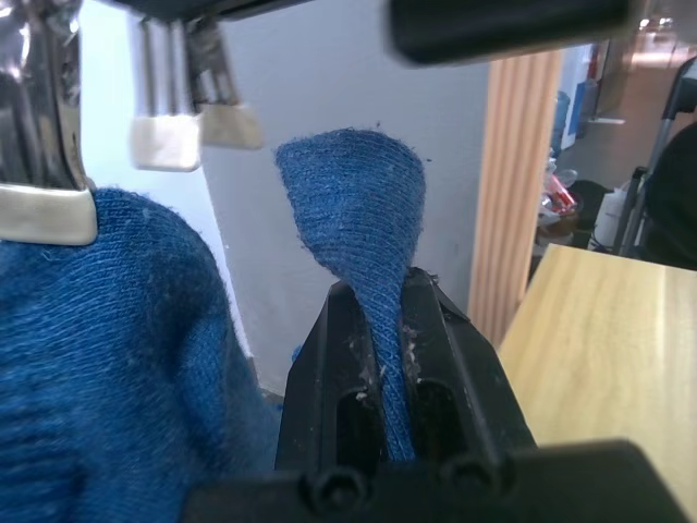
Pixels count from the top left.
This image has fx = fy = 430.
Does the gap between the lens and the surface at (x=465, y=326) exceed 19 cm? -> no
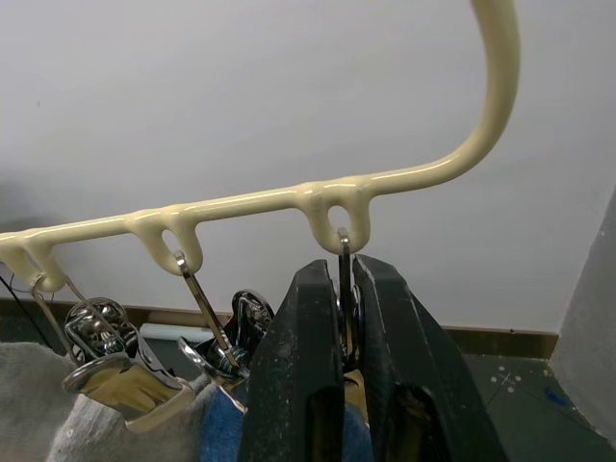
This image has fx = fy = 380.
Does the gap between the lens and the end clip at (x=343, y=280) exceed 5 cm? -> yes
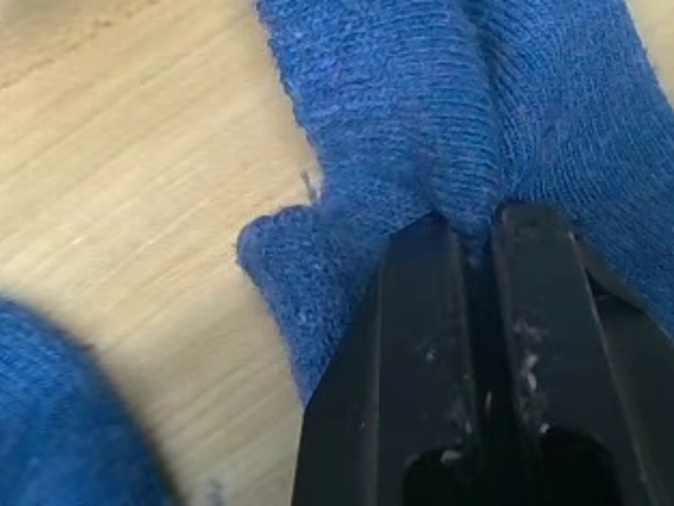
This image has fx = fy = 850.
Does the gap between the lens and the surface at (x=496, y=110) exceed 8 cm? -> yes
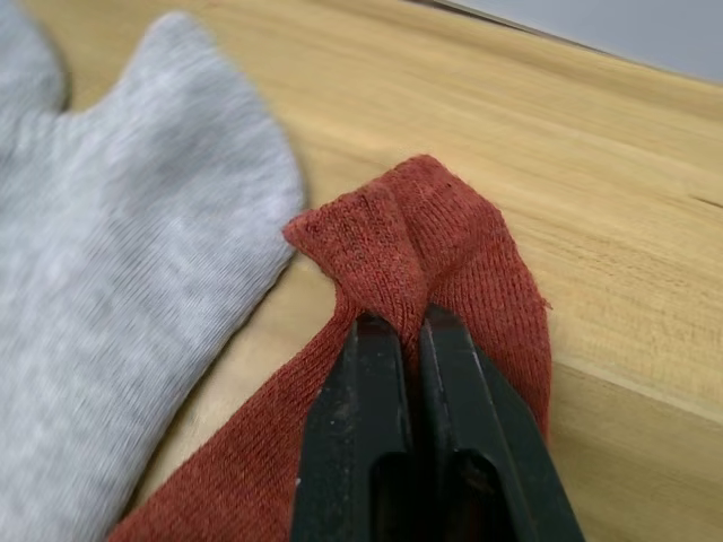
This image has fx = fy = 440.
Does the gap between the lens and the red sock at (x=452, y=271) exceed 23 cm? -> no
